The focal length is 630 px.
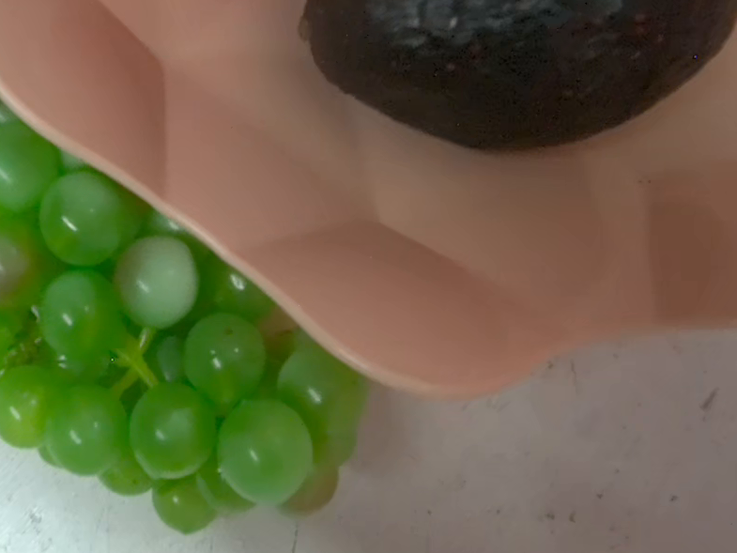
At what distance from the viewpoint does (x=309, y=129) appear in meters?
0.174

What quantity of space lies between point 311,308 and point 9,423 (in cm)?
7.1

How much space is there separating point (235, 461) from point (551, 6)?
106mm

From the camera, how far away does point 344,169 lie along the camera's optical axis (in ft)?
0.568

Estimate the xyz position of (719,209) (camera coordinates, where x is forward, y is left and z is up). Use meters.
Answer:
(0.174, -0.075, 0.014)

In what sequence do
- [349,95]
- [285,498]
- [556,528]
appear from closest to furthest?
[285,498] < [349,95] < [556,528]

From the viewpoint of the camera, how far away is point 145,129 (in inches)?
5.21

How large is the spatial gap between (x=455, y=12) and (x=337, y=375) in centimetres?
7.7

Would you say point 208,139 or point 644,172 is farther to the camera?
point 644,172

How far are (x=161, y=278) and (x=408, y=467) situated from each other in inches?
3.78

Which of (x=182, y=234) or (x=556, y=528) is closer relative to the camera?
(x=182, y=234)

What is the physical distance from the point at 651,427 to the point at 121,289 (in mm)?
156

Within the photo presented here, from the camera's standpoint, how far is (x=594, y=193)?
185 millimetres

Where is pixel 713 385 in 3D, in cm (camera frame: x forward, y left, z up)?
(21.5, -9.2, -2.9)

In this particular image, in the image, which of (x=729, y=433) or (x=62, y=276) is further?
(x=729, y=433)

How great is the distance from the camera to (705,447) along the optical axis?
0.212 meters

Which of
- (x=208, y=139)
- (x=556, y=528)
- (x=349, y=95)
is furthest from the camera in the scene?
(x=556, y=528)

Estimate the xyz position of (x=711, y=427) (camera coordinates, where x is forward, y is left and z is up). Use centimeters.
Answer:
(21.3, -9.1, -4.0)

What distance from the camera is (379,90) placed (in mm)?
164

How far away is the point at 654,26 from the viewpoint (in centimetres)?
15.1

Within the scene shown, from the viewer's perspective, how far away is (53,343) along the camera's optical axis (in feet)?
0.399

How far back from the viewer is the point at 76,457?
0.119 metres

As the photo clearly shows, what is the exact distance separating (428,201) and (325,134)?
32 mm
